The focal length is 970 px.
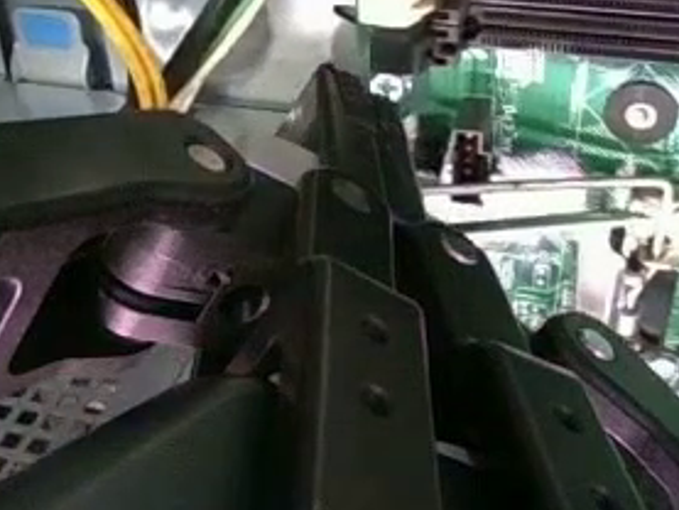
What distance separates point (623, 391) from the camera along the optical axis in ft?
0.38

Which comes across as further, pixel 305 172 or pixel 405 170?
pixel 405 170

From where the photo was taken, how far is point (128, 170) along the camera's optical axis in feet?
0.33

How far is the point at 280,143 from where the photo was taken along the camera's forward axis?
137 millimetres

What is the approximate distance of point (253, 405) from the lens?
8.6cm

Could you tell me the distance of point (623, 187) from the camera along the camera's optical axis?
0.581ft

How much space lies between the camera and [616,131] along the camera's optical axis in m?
0.17

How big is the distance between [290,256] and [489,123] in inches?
3.04

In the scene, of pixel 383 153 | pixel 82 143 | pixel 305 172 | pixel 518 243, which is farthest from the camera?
pixel 518 243

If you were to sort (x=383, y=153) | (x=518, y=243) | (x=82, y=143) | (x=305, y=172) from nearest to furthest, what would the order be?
(x=82, y=143)
(x=305, y=172)
(x=383, y=153)
(x=518, y=243)

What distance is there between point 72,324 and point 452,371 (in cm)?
4.2

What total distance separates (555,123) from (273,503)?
117 mm

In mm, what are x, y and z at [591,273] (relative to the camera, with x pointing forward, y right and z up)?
(188, 48, -3)

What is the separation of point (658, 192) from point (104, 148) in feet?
0.36

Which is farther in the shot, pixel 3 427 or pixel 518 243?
pixel 518 243

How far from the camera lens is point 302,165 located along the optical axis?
0.437 feet

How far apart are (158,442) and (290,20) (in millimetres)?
124

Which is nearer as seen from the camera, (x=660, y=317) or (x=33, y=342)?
(x=33, y=342)

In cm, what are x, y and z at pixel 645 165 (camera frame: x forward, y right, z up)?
(17.4, 5.4, 1.6)

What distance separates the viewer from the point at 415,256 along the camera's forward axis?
124 mm

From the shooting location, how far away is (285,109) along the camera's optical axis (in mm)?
197

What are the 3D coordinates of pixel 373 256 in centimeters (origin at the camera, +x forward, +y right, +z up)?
(11.4, 0.4, 0.0)

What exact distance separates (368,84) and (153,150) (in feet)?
0.28
